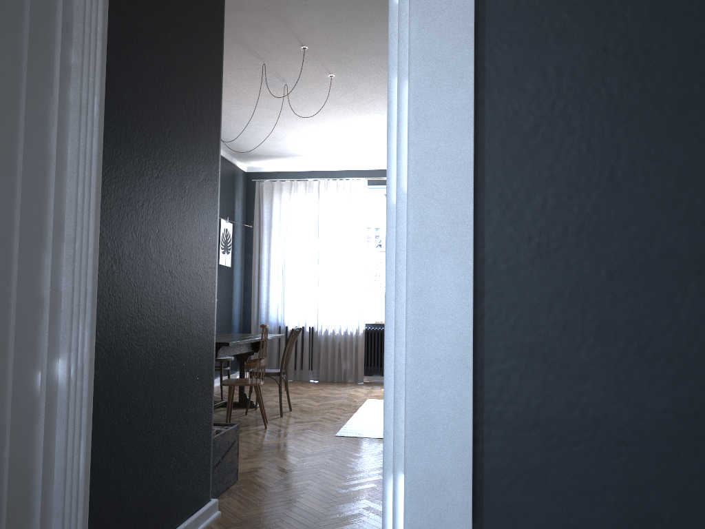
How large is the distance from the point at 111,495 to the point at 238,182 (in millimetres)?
6847

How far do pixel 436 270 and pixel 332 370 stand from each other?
773cm

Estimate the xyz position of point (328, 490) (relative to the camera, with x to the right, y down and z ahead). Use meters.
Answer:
(-0.13, 1.19, 3.34)

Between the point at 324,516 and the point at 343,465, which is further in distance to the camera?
the point at 343,465

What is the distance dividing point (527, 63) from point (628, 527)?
532 mm

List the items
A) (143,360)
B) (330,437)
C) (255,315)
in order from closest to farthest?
(143,360), (330,437), (255,315)

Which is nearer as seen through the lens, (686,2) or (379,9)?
(686,2)

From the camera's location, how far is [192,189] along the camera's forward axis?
267 centimetres

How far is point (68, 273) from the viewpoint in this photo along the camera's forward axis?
178 centimetres

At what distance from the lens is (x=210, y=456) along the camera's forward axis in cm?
289

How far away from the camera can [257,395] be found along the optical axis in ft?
16.5

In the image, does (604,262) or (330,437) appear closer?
(604,262)

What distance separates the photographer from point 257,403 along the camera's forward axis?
19.4 ft

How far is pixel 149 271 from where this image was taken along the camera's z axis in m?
2.29

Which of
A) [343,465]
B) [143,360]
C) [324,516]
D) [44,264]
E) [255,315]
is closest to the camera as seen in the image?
[44,264]

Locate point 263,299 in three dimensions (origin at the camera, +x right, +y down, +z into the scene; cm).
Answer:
(-125, 35, 854)

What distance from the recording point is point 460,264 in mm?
680

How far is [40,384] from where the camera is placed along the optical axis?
171 cm

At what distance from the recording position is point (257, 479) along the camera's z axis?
3.54 m

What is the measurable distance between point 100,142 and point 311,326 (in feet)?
21.8

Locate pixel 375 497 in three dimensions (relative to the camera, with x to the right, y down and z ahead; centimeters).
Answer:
(12, 118, 324)

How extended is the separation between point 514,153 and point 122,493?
193cm

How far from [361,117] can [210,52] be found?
12.0 feet
